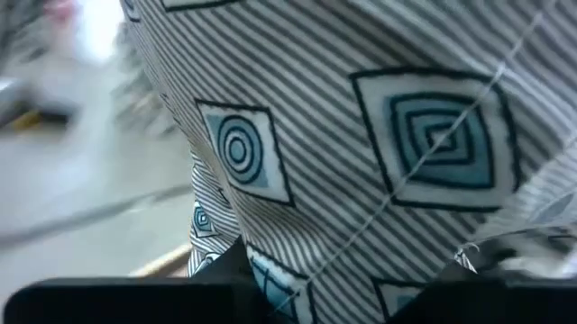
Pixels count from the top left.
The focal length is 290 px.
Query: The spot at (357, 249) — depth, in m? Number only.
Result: 0.054
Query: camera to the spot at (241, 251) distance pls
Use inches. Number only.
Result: 2.7
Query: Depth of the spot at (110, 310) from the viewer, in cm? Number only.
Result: 3.6
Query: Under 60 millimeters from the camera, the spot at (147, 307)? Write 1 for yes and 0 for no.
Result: 1
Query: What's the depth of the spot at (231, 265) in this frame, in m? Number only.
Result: 0.062
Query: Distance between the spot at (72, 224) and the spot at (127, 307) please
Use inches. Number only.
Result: 82.0
